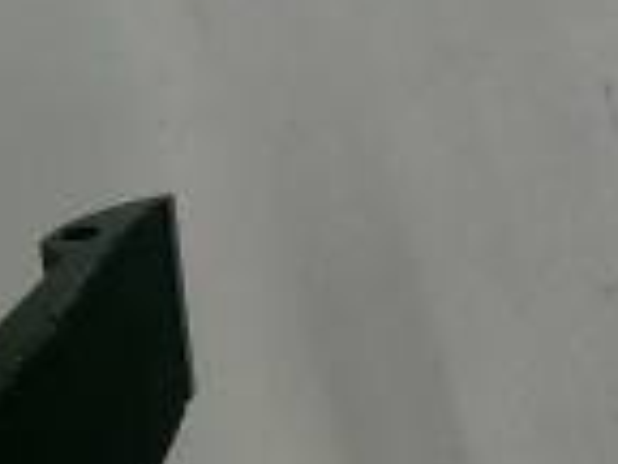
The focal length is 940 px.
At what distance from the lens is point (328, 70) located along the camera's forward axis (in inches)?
8.09

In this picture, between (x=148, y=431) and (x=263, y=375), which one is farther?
(x=263, y=375)

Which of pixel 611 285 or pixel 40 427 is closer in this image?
pixel 40 427

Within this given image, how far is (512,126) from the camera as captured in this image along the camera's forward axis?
0.671 ft

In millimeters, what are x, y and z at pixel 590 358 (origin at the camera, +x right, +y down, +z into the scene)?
(62, 28, 202)

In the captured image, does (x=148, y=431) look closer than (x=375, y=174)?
Yes

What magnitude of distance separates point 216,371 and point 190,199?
0.120 ft

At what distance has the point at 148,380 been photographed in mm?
97

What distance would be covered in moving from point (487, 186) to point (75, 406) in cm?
13.8

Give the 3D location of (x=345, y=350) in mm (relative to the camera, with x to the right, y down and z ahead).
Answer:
(9, 25, 202)

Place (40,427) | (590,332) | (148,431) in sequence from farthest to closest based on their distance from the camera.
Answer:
1. (590,332)
2. (148,431)
3. (40,427)

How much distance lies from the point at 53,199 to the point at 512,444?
11.1 centimetres

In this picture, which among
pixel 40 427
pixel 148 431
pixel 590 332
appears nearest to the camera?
pixel 40 427

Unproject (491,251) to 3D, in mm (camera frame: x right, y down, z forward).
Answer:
(41, 4, 203)

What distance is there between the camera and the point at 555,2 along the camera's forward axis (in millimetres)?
206

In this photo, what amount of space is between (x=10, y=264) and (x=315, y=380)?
0.067 meters

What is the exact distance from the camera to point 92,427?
84 millimetres

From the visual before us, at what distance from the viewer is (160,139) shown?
205 millimetres

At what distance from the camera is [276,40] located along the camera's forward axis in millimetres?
206

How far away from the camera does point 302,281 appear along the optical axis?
0.203m

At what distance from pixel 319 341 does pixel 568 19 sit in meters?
0.091

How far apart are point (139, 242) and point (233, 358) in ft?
0.352

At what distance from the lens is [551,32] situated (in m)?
0.205
